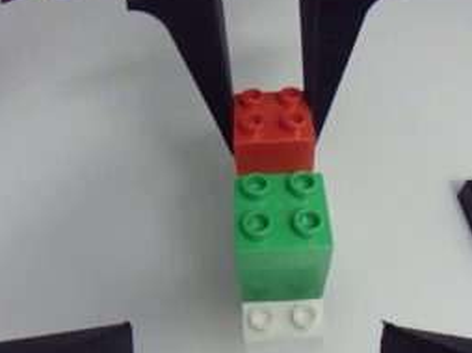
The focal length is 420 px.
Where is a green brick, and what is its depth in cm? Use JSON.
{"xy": [281, 207], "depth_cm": 14.1}
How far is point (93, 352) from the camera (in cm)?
8.6
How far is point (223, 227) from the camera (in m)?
0.265
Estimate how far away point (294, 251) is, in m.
0.134
